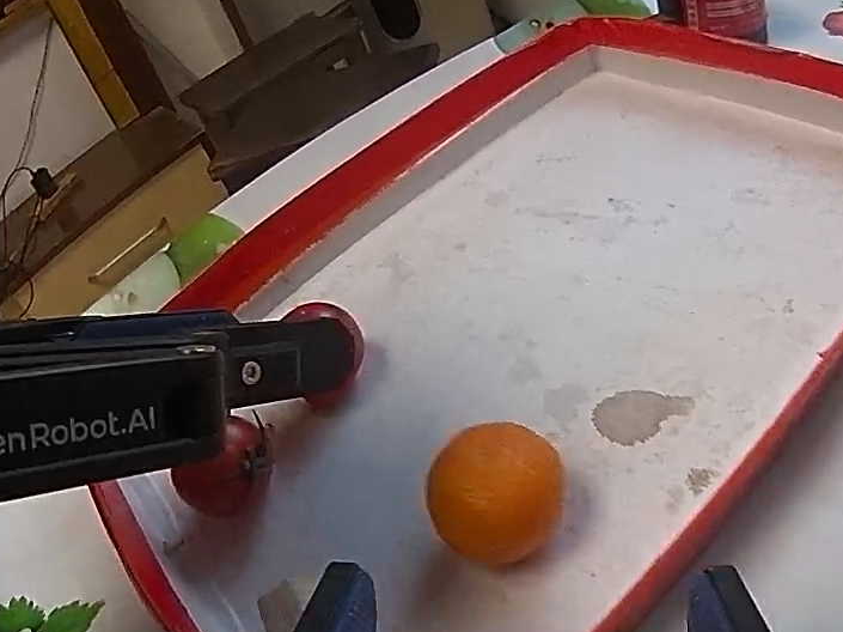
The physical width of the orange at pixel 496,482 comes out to 0.034 m.
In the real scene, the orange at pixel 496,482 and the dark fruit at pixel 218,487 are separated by 0.089 m, point to point.
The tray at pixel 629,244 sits 0.256 m from the camera.
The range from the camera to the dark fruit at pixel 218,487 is 0.201 m.
